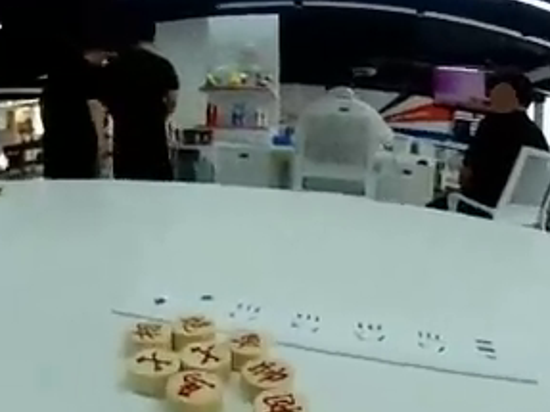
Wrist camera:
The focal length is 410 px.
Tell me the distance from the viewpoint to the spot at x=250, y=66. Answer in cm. ~386.5 cm.
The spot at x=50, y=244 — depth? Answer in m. ~0.397 m.
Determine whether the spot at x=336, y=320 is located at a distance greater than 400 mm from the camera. No.
